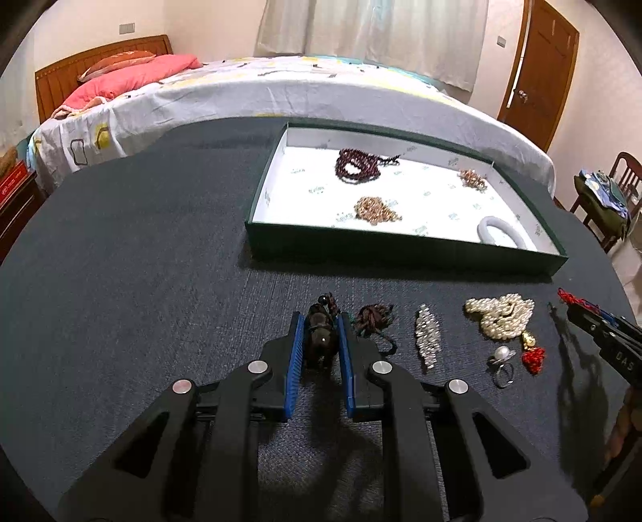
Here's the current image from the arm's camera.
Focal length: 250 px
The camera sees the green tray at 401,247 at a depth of 163 mm.
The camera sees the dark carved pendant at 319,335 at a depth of 111 mm.
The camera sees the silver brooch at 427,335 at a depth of 139 mm.
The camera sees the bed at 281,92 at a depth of 446 mm.
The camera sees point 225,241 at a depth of 186 mm.
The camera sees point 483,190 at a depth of 298 mm.
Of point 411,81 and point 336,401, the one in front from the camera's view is point 336,401.
